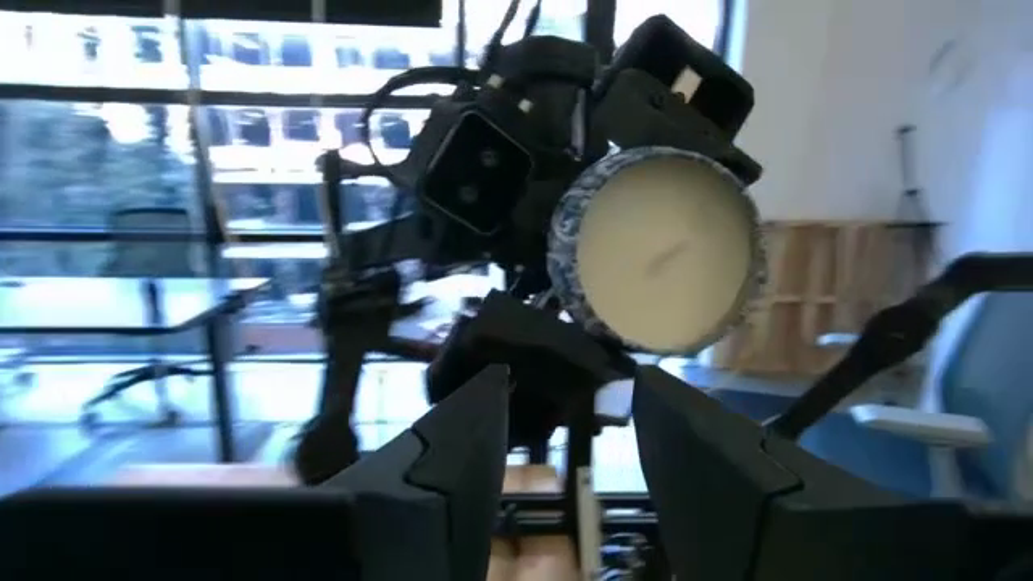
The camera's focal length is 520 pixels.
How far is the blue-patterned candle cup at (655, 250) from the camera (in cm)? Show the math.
Real size: about 6.4 cm
Opposite edges: (549, 250), (764, 250)
Size in the image = 764 - 549 = 215 px
Distance from the camera = focal length * real size / size in the image = 520 * 6.4 / 215 = 15.5 cm
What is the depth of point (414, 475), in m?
0.06
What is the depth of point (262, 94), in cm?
313.0
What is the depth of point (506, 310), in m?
0.21
